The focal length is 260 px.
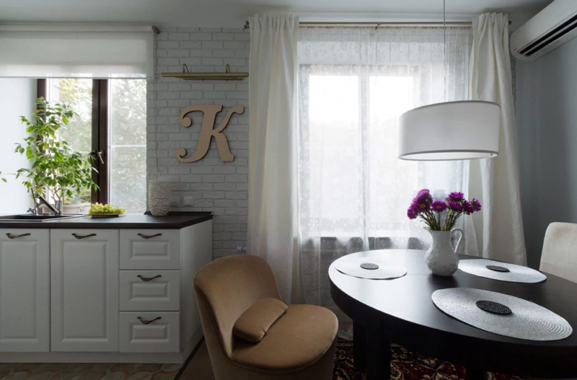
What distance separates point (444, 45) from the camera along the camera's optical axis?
2209 millimetres

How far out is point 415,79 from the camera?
2.24 m

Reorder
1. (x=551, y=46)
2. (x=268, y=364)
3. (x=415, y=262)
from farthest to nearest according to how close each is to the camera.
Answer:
(x=551, y=46)
(x=415, y=262)
(x=268, y=364)

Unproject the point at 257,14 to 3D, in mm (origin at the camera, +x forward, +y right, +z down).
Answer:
(2197, -262, -1468)

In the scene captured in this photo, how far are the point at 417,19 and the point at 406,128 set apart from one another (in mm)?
1657

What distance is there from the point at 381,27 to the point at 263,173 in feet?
5.32

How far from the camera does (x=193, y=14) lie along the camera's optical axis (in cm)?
223

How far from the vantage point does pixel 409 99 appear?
7.32 ft

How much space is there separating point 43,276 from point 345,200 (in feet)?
7.31

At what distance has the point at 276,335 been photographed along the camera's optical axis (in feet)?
4.21

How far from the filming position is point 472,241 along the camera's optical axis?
220cm

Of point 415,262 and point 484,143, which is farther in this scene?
point 415,262

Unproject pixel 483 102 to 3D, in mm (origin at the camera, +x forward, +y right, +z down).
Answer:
(1136, 841, -379)

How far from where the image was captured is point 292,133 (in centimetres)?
216

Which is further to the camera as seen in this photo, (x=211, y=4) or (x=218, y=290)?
(x=211, y=4)

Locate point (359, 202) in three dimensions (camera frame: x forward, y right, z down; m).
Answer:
(2.25, 0.61, 0.10)

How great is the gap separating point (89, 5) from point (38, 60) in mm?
725

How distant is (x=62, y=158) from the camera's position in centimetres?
235

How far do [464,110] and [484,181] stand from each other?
4.51 feet

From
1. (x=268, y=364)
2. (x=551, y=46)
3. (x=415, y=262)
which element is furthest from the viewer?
(x=551, y=46)

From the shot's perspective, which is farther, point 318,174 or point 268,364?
point 318,174

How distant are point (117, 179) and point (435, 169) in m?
2.95

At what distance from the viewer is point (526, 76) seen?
236cm
